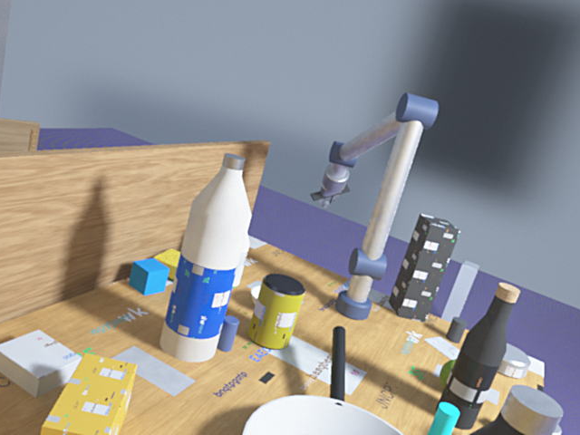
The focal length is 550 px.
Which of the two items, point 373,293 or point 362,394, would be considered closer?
point 362,394

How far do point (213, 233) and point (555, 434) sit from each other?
1.714 ft

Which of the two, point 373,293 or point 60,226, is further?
point 373,293

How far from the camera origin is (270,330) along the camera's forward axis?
89.8cm

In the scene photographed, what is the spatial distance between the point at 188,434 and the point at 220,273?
0.718ft

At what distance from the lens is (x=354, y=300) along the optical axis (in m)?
1.115

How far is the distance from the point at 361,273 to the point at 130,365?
1.832 ft

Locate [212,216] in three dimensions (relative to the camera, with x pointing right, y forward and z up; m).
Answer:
(-0.107, 0.749, 0.002)

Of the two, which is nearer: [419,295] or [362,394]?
[362,394]

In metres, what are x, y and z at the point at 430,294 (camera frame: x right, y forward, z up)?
(0.300, 1.181, -0.166)

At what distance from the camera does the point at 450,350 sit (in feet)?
3.619

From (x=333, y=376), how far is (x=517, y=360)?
0.463 m

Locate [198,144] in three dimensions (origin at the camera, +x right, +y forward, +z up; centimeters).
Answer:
(-18.7, 110.2, 14.8)

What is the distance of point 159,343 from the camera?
83.7cm

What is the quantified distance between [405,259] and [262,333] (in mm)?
444

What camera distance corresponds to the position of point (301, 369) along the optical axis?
0.882 m

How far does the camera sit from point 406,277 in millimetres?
1189

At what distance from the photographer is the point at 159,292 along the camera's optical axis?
99.3 cm

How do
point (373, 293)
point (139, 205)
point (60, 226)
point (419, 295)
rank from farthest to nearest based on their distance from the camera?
1. point (373, 293)
2. point (419, 295)
3. point (139, 205)
4. point (60, 226)

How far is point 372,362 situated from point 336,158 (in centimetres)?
56.4

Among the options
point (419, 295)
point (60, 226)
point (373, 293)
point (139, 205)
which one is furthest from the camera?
point (373, 293)

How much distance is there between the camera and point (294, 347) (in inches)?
37.06

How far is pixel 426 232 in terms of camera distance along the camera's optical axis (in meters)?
1.144
